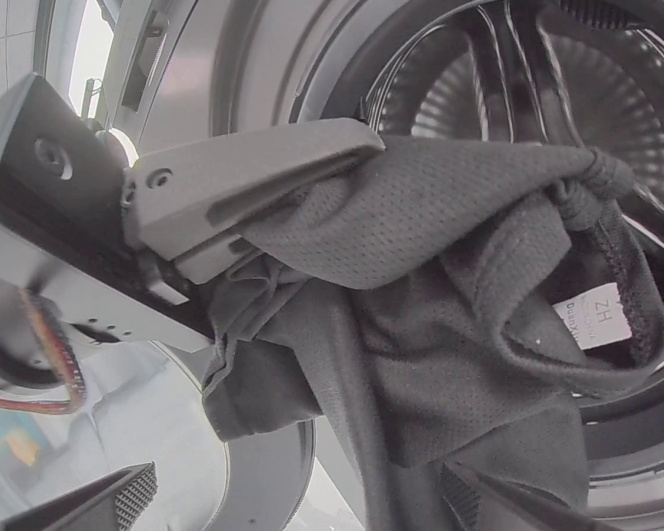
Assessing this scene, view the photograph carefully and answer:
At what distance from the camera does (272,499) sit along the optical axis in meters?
0.240

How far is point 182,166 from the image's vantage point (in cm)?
7.1

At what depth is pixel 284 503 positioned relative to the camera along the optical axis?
0.798 feet

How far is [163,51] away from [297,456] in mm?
377

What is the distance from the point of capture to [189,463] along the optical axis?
0.220m

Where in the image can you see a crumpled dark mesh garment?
[431, 333]

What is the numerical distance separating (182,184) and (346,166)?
0.042 metres

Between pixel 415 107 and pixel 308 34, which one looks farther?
pixel 415 107

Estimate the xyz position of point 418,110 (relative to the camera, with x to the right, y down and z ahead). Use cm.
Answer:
(12.5, -22.1, 41.4)

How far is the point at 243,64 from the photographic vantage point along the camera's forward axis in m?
0.189

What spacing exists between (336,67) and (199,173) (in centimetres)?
12.2

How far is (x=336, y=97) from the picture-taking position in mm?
169

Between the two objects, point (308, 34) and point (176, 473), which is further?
point (176, 473)

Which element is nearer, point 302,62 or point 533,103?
point 302,62

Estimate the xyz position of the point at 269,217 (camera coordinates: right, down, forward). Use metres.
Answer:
(-0.016, -0.013, 0.079)

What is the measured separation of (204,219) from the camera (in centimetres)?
7.2

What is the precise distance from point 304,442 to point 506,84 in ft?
1.501

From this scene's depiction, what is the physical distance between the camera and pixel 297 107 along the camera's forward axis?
0.175m
